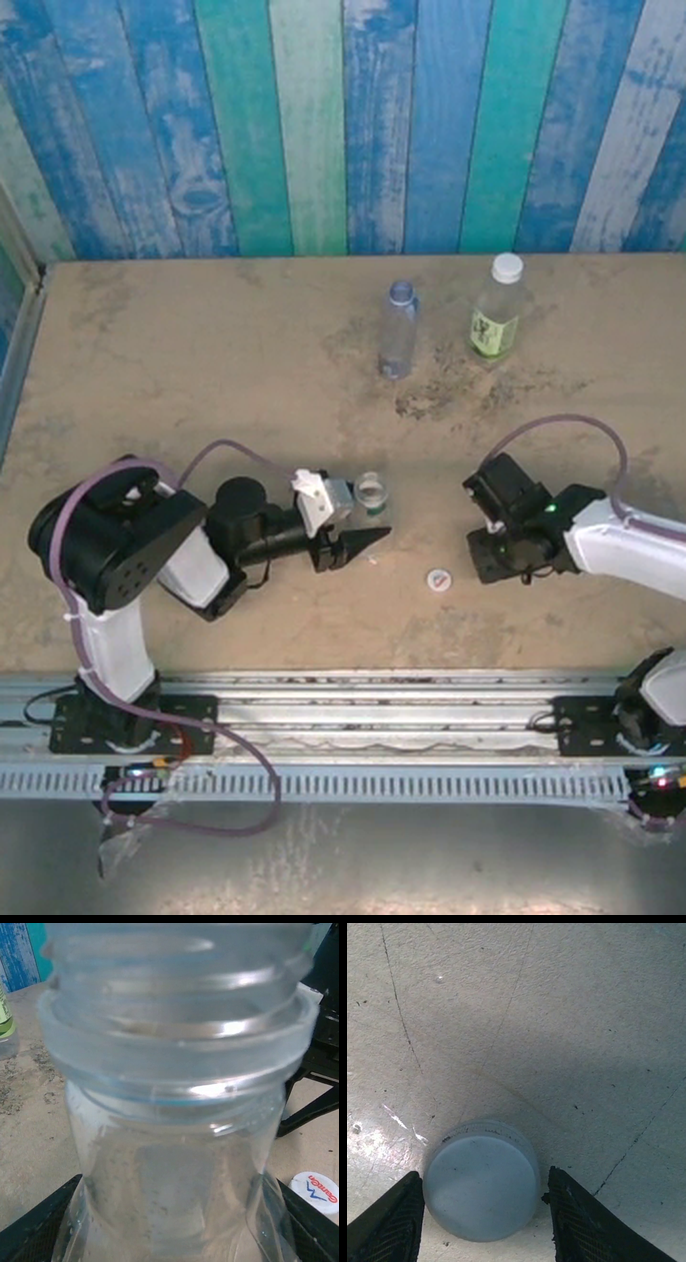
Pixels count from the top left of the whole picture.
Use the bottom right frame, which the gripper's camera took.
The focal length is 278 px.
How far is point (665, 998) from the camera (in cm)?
8.9
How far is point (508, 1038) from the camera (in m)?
0.093
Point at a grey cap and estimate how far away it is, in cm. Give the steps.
Position in the image: (480, 1178)
Edge pixels: (481, 1119), (481, 1241)
Span in pixels = 1241 - 1119 = 122 px
Real span: about 3.9 cm
Depth = focal length * real span / span in pixels = 278 * 3.9 / 122 = 8.9 cm
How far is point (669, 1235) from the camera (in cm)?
10.1
